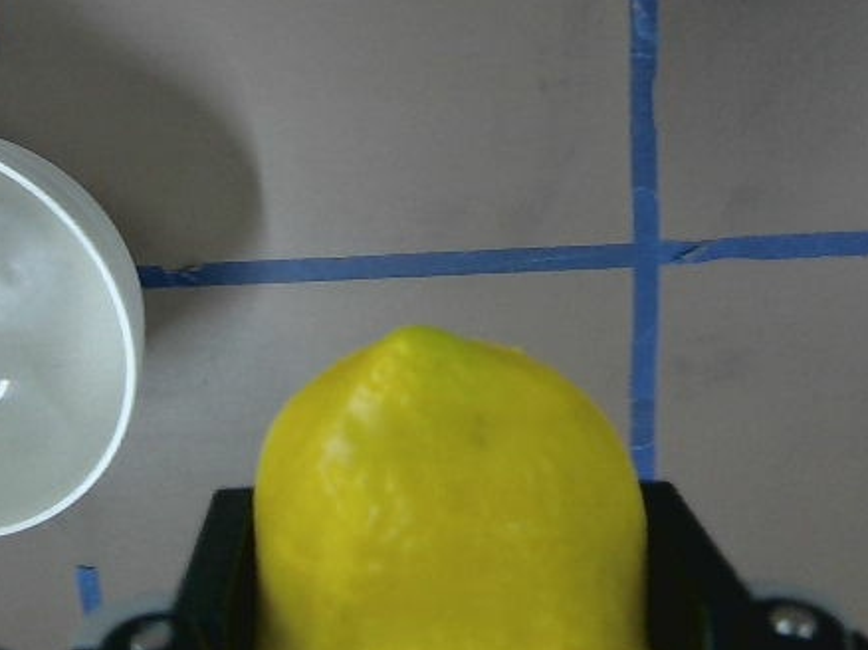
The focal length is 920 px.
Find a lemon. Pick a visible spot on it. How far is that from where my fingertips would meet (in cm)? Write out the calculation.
Where the fingertips would meet: pixel (440, 530), depth ≈ 16.0 cm
Lemon: pixel (450, 516), depth ≈ 12.5 cm
Forward = object depth − fingertip depth = 12.5 − 16.0 = -3.5 cm
Right of the fingertips ≈ -0.1 cm
Down from the fingertips ≈ -1.5 cm
Total distance = √(forward² + right² + down²) = √((-3.5)² + (-0.1)² + (-1.5)²) = 3.8 cm
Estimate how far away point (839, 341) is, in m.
0.361
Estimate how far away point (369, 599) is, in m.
0.124
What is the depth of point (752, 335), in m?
0.363
